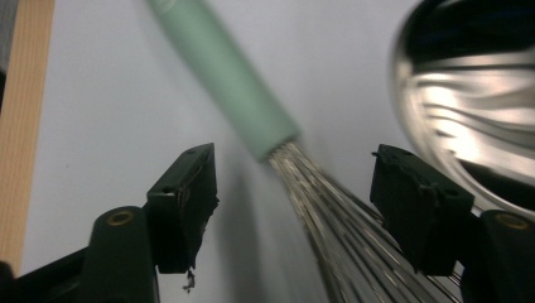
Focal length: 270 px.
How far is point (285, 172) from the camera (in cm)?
10.4
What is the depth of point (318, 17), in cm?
14.8
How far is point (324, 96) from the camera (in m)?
0.135
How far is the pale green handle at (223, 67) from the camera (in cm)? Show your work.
Actual span ≈ 2.5 cm
Opposite edges: (202, 83), (243, 53)
Span in the image = √((243 − 202)² + (83 − 53)²) = 51 px
Depth = focal length × actual span ÷ span in the image = 270 × 2.5 ÷ 51 = 13.2 cm
